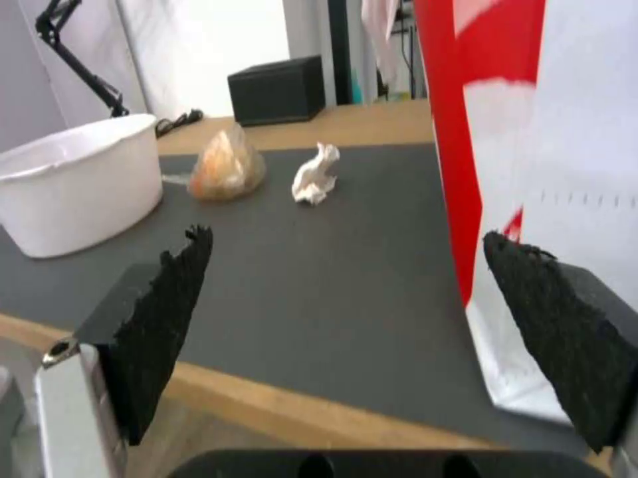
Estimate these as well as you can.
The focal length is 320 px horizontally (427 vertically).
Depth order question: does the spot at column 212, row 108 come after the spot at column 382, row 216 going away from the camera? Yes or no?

Yes

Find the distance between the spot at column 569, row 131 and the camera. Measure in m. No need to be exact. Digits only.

0.14

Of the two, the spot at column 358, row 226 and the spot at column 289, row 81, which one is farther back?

spot at column 289, row 81

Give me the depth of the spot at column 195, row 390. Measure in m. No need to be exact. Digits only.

0.25

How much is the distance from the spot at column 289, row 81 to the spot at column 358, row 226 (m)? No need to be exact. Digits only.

0.45

